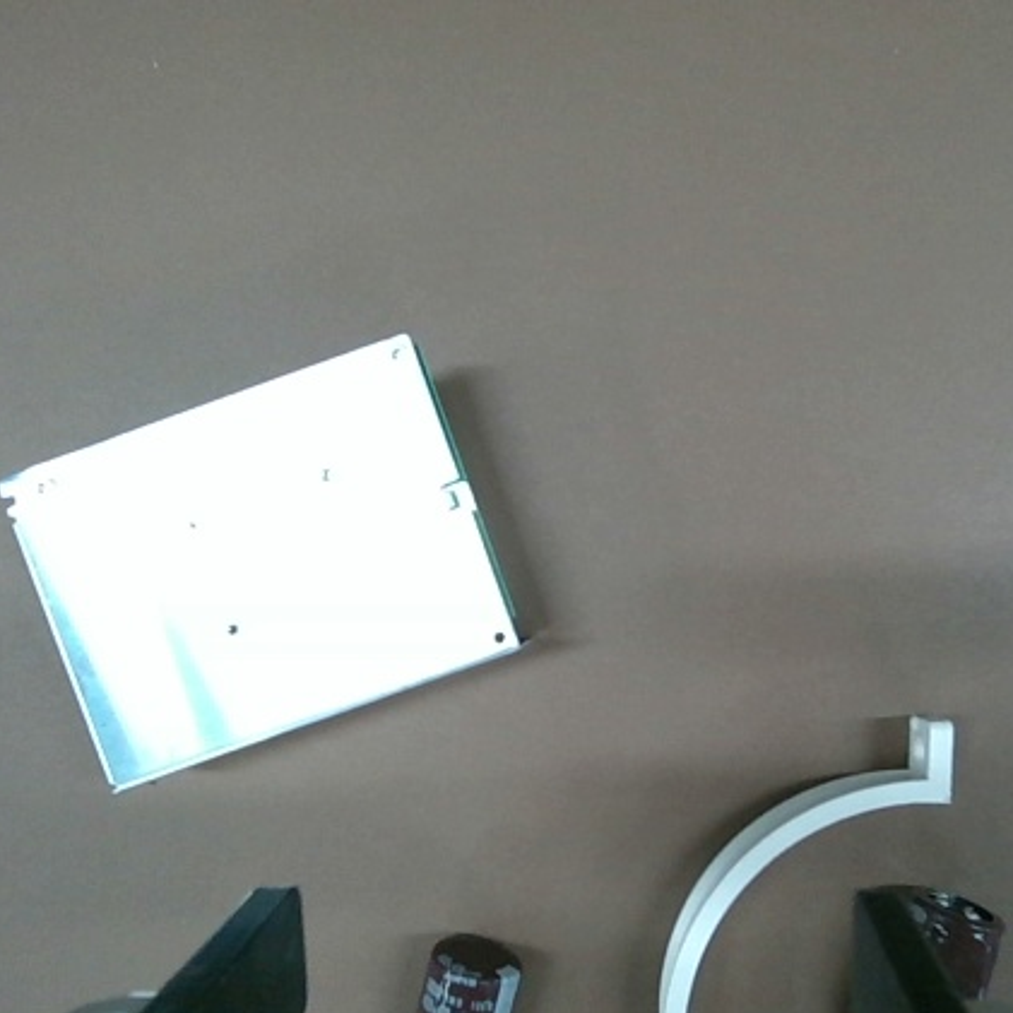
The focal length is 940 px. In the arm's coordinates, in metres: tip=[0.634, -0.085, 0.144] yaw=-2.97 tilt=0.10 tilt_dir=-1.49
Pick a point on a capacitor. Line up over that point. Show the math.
Capacitor: pixel (470, 975)
Spot straight below the gripper: (602, 776)
Gap right in the picture ~ -0.041 m
Gap up in the picture ~ -0.057 m
Picture right, in the arm's axes = (cos(yaw), sin(yaw)) = (cos(-2.97), sin(-2.97)) = (-0.985, -0.171)
Picture up, in the arm's axes = (-sin(yaw), cos(yaw)) = (0.171, -0.985)
Move = gap right * picture right + gap up * picture up = -0.041 * (-0.985, -0.171) + (-0.057) * (0.171, -0.985) = (0.031, 0.063) m
Target = tip + move = (0.634, -0.085) + (0.031, 0.063) = (0.665, -0.022) m
Length of the move = sqrt(0.031**2 + 0.063**2) = 0.070 m
Lined up before the move (within 0.02 m)? 0.070 >= 0.02, so no
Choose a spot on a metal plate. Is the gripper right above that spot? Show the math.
Metal plate: pixel (261, 564)
Spot straight below the gripper: (602, 776)
Gap right in the picture ~ -0.097 m
Gap up in the picture ~ 0.072 m
Picture right, in the arm's axes = (cos(yaw), sin(yaw)) = (cos(-2.97), sin(-2.97)) = (-0.985, -0.171)
Picture up, in the arm's axes = (-sin(yaw), cos(yaw)) = (0.171, -0.985)
Move = gap right * picture right + gap up * picture up = -0.097 * (-0.985, -0.171) + 0.072 * (0.171, -0.985) = (0.108, -0.054) m
Target = tip + move = (0.634, -0.085) + (0.108, -0.054) = (0.742, -0.139) m
Length of the move = sqrt(0.108**2 + (-0.054)**2) = 0.121 m
Lined up (within 0.02 m)? 0.121 >= 0.02, so no
